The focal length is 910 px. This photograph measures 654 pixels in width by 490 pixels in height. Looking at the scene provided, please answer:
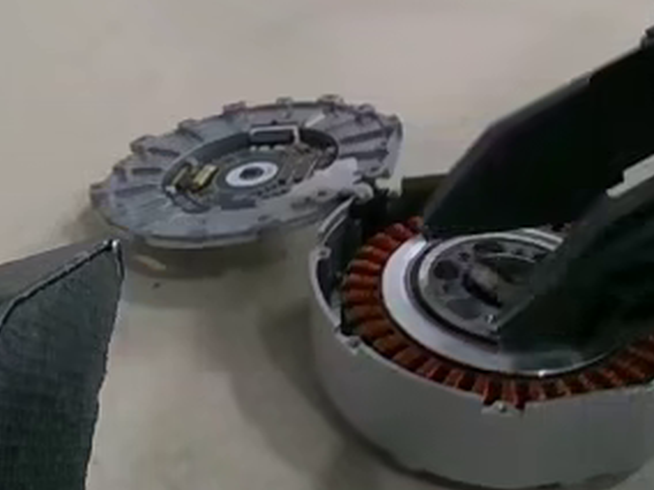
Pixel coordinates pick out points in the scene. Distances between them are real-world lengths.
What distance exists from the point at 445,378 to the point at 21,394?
117mm

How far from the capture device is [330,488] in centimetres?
18.6

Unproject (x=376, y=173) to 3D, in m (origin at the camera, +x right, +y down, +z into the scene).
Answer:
(0.014, -0.020, 0.246)

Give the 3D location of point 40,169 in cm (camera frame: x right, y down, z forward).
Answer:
(-9.2, -2.5, 29.7)

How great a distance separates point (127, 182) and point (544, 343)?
0.138 m

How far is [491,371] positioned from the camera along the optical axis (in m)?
0.181

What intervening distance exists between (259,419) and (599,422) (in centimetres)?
7.3

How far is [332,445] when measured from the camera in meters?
0.196

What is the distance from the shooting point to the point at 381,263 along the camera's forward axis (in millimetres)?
215

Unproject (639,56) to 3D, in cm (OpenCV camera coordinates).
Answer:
(7.0, -4.2, 19.8)

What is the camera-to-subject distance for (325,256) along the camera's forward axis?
0.702 feet

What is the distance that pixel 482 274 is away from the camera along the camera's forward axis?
0.657ft

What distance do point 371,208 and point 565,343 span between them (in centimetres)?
7.0

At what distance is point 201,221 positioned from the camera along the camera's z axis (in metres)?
0.239

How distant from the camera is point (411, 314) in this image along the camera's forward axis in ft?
0.644

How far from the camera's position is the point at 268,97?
343 millimetres

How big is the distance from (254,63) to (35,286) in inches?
11.73
